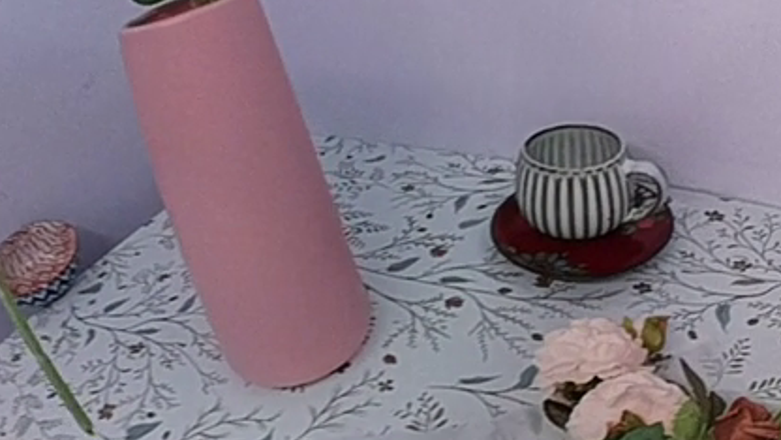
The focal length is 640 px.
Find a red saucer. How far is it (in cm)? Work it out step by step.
Position in the image: (601, 258)
Endpoints: (493, 235), (665, 246)
Span in the image = √((665 - 493)² + (246 - 235)²) = 172 px
Real span ≈ 14.6 cm
Distance from the camera = focal length · real span / span in the image = 640 · 14.6 / 172 = 54.3 cm
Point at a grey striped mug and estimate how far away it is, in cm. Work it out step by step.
Position in the image: (581, 185)
Endpoints: (517, 181), (665, 181)
Span in the image = 665 - 517 = 148 px
Real span ≈ 12.1 cm
Distance from the camera = focal length · real span / span in the image = 640 · 12.1 / 148 = 52.3 cm
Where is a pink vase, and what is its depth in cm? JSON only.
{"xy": [243, 185], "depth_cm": 35.7}
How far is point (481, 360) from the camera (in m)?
0.46
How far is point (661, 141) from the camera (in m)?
0.59
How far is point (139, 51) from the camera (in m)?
0.31
